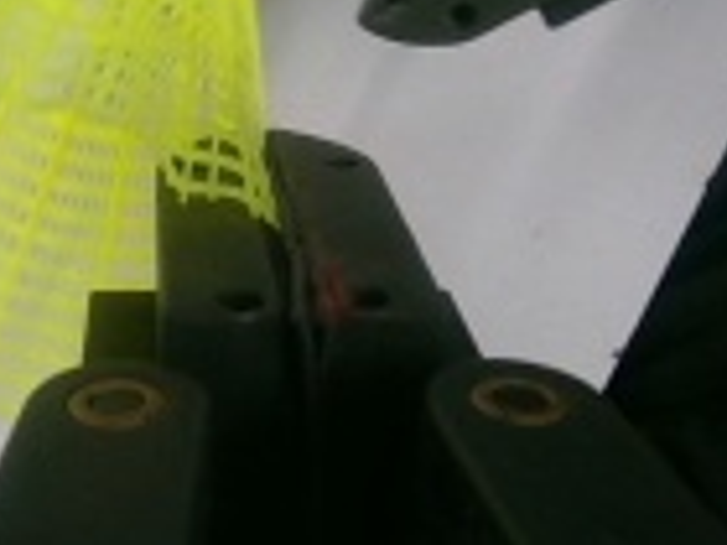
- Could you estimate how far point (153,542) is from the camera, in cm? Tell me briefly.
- Point (153,542) sits about 6.3 cm away.
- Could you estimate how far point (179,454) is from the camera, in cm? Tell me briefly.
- Point (179,454) sits about 7.2 cm away.
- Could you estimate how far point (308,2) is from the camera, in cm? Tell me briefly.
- Point (308,2) sits about 18.8 cm away.
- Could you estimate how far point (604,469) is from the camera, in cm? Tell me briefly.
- Point (604,469) sits about 7.3 cm away.
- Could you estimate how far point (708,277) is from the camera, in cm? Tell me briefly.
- Point (708,277) sits about 31.3 cm away.
